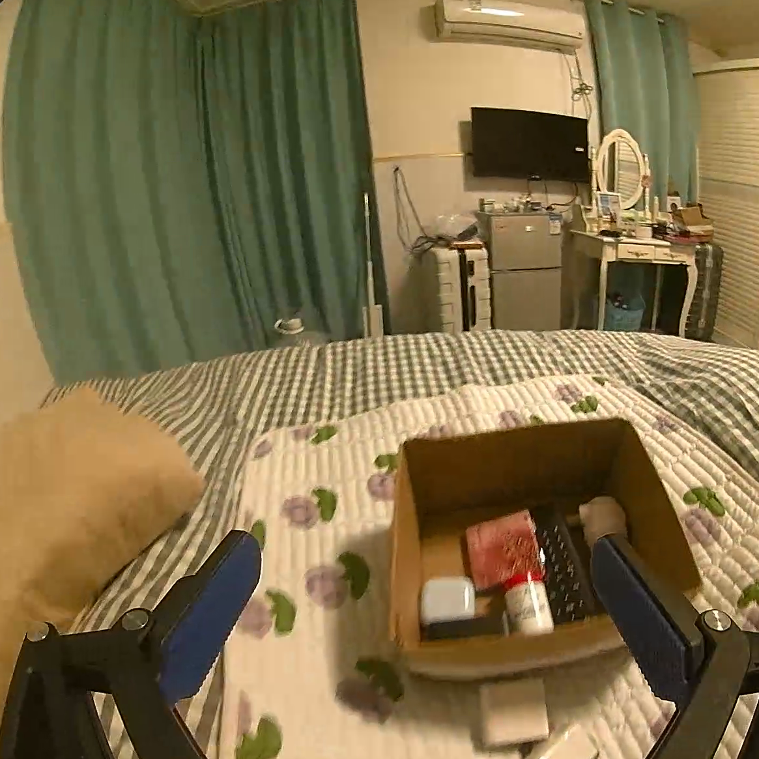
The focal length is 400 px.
To centre the black remote in the photo, should the black remote be slid right or left, as seen from the camera?
left

If the black remote were pushed a little toward the right edge of the frame, would it get farther from the centre?
yes

